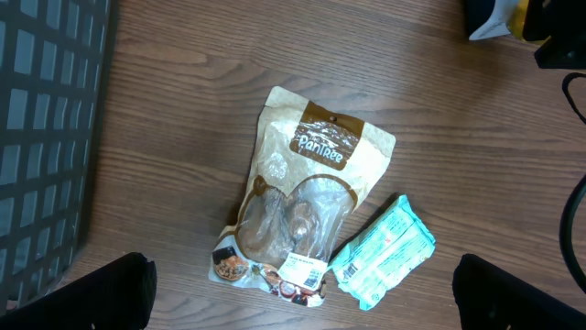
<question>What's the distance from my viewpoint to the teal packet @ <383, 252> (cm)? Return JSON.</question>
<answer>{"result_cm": 34.2}</answer>
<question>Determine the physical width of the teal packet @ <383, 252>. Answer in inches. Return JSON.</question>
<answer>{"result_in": 3.0}</answer>
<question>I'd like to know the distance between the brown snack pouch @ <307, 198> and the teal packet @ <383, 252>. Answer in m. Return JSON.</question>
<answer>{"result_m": 0.109}</answer>
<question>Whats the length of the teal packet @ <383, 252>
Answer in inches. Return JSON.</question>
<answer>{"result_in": 4.8}</answer>
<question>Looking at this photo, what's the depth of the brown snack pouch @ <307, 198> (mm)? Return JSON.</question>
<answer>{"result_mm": 333}</answer>
